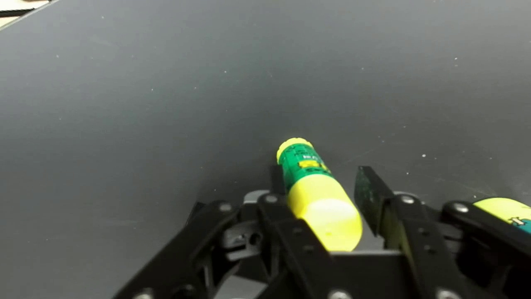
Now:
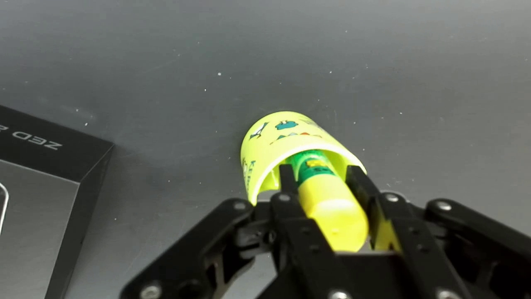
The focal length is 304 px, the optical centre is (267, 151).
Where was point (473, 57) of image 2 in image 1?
out of view
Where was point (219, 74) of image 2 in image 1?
[422, 155]
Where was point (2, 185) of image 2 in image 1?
out of view
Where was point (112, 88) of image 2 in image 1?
hidden
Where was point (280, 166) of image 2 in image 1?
moved
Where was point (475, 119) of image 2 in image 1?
out of view
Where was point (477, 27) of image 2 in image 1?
out of view
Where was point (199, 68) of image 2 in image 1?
[402, 151]
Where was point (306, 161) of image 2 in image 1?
moved
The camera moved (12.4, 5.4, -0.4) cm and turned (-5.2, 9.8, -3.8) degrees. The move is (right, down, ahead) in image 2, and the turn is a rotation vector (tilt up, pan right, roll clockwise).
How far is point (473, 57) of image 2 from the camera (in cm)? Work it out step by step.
Match in image 1: out of view, so can't triangulate
Estimated depth ≈ 30.0 cm
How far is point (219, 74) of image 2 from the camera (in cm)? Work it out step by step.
Match in image 1: (422, 155)
Lens distortion: small
Without the rotation = (422, 155) rotated by (5.2, -9.8, 3.8) degrees = (362, 136)
Disparity in x = 362 - 219 = 143 px
Pixels from centre = 362 - 267 = 95 px
Depth = (focal length × move right - pixels from centre × move ahead) / disparity = (304 × 12.4 - 95 × (-0.4)) / 143 = (3769.6 - (-38)) / 143 = 3807.6 / 143 = 26.6 cm
